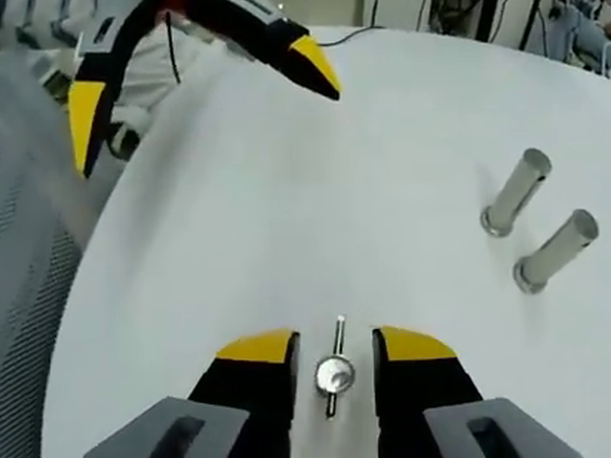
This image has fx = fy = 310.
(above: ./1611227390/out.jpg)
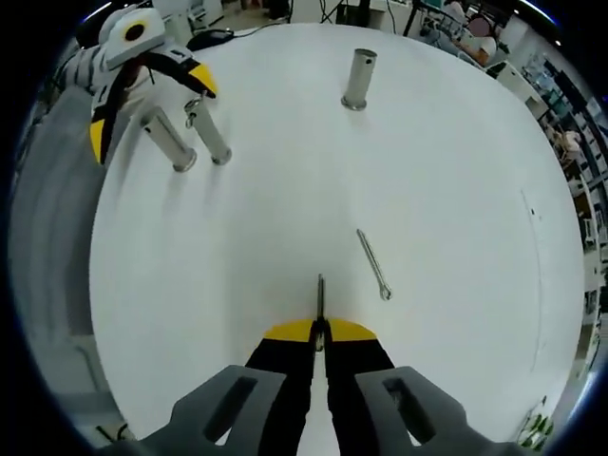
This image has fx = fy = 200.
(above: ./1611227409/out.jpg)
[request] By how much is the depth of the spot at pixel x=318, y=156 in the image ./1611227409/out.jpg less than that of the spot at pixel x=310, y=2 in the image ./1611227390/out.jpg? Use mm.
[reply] 2054 mm
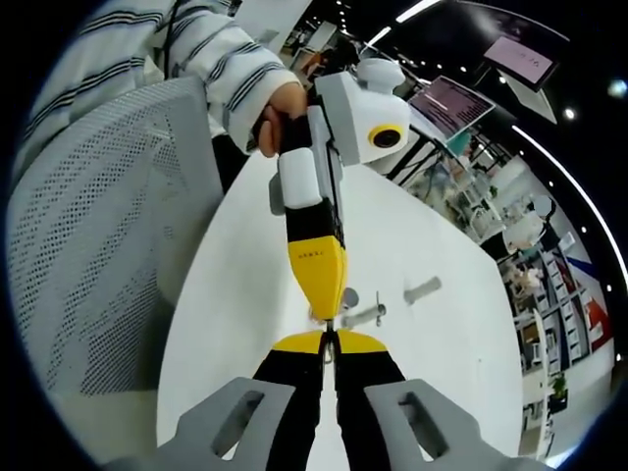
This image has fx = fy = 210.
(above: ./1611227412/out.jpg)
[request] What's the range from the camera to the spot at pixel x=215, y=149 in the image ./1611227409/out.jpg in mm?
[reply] ~132 mm
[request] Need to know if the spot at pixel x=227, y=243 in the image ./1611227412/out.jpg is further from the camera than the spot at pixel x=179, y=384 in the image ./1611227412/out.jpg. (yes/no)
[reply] yes
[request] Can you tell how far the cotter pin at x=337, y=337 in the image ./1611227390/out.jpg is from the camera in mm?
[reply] ~160 mm
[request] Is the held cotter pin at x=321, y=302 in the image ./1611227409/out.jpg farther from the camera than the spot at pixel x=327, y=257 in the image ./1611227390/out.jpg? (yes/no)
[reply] no
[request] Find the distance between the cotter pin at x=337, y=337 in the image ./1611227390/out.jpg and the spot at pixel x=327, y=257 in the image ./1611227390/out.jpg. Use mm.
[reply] ~49 mm
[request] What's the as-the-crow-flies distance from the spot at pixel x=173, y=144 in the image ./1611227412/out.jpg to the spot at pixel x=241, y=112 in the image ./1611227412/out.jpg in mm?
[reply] ~79 mm
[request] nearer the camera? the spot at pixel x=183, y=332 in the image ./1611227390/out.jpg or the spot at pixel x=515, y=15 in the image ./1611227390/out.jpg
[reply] the spot at pixel x=183, y=332 in the image ./1611227390/out.jpg
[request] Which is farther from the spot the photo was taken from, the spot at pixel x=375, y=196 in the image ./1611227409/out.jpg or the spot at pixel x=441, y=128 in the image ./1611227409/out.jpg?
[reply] the spot at pixel x=441, y=128 in the image ./1611227409/out.jpg
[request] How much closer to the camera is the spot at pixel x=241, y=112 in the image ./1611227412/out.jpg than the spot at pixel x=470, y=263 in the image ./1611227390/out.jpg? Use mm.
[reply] 32 mm
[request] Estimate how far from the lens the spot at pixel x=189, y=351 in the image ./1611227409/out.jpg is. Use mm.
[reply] ~109 mm
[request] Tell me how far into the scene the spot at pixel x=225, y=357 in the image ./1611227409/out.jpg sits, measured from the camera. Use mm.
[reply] ~110 mm
